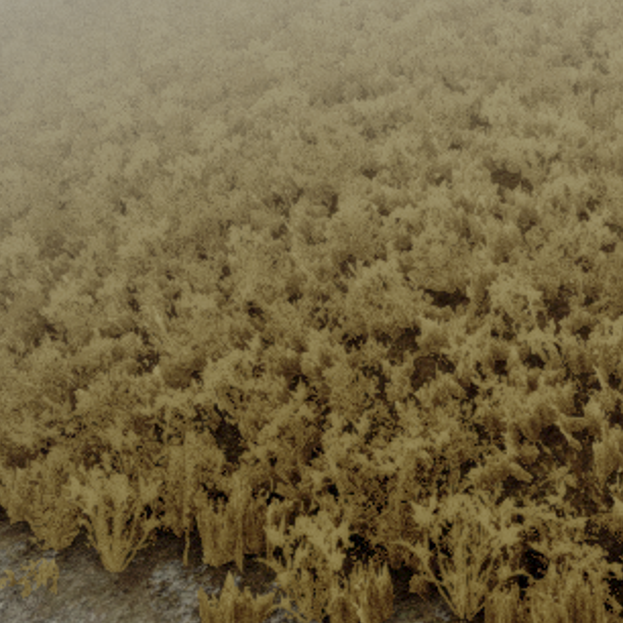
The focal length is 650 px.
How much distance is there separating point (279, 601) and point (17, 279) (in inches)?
238

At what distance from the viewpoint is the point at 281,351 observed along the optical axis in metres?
5.99

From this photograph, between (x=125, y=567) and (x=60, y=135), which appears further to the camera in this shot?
(x=60, y=135)

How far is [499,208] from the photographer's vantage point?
652cm

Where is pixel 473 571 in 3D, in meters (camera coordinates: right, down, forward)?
(0.97, 1.49, 4.08)

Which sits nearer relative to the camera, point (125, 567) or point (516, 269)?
point (125, 567)

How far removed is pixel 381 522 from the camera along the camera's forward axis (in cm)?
437

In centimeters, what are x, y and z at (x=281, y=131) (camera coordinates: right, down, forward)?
(-39, -251, 870)

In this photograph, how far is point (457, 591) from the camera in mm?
4110

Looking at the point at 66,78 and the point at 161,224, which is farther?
the point at 66,78

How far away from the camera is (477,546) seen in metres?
4.49

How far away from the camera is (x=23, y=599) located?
4984 mm

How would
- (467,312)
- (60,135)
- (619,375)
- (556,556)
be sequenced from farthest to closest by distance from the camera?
(60,135)
(467,312)
(619,375)
(556,556)

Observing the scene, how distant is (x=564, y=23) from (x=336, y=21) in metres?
4.11

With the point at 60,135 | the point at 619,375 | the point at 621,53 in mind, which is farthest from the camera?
the point at 60,135

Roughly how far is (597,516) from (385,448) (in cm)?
142

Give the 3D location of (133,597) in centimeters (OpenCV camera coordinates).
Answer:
(-116, 183, 475)

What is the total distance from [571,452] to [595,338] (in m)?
0.83

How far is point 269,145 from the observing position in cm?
865

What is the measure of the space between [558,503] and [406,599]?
1.11 meters

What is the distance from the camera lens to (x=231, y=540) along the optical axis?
16.1ft

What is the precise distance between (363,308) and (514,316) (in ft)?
4.25

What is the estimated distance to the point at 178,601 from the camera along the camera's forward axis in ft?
15.2
